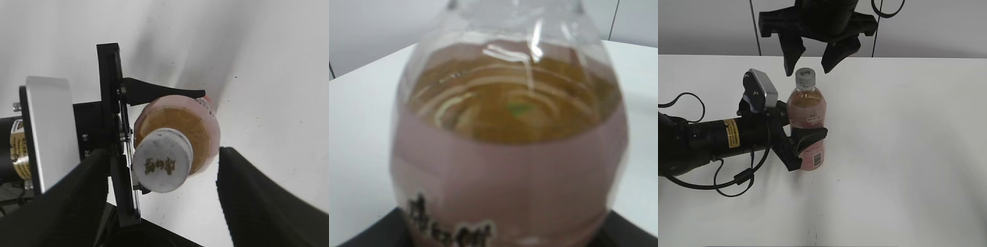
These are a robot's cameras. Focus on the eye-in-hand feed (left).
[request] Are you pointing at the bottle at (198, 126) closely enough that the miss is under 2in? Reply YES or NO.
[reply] YES
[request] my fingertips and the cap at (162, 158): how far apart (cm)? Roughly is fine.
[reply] 2
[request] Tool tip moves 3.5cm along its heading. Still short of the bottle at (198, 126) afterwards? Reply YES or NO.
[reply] NO
